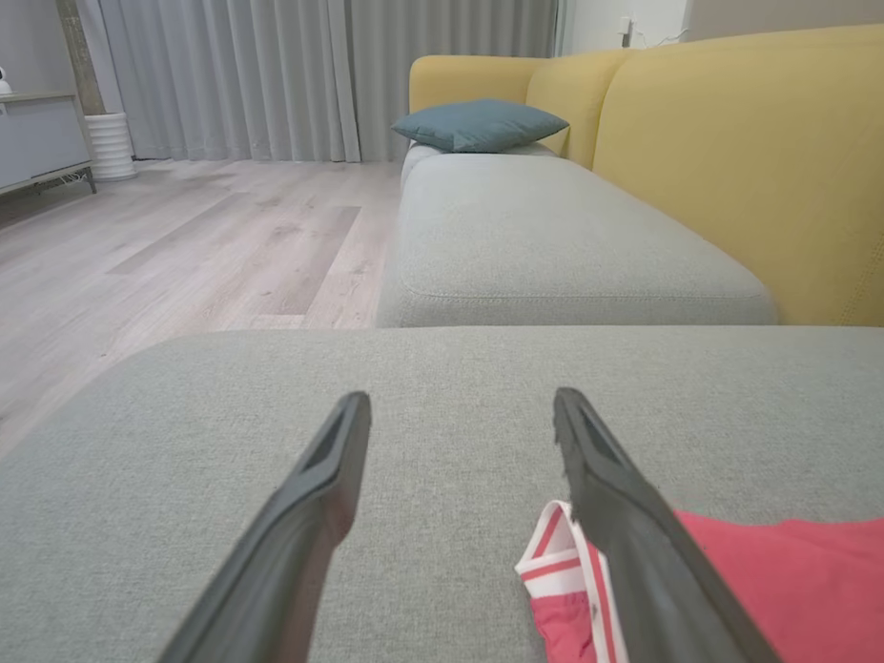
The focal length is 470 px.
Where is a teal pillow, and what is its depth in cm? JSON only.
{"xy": [480, 124], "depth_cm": 155.8}
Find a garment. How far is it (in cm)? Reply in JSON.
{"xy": [851, 600], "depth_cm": 15.8}
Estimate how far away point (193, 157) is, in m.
3.430
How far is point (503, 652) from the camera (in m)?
0.189
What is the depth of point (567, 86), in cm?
173.7
